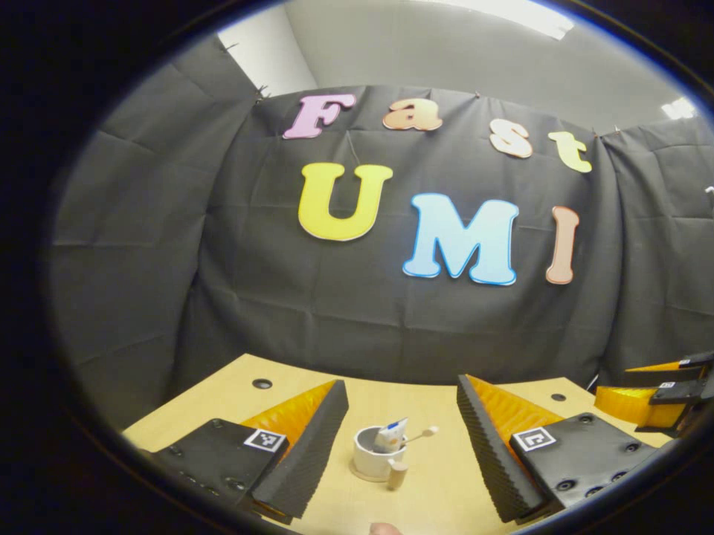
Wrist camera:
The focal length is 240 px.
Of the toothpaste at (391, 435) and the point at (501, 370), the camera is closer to the toothpaste at (391, 435).
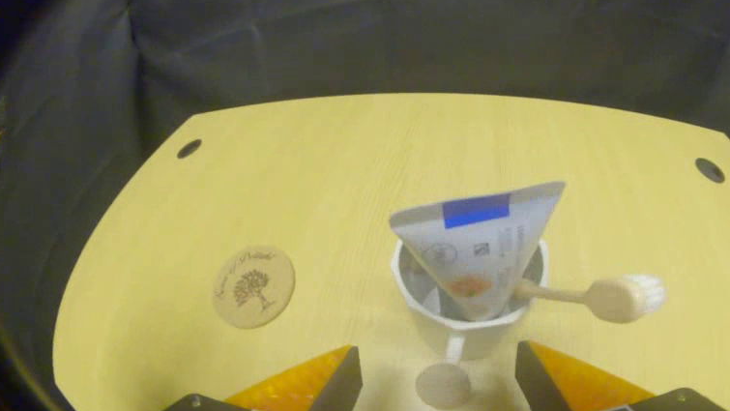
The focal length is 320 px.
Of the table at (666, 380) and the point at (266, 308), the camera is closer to the table at (666, 380).
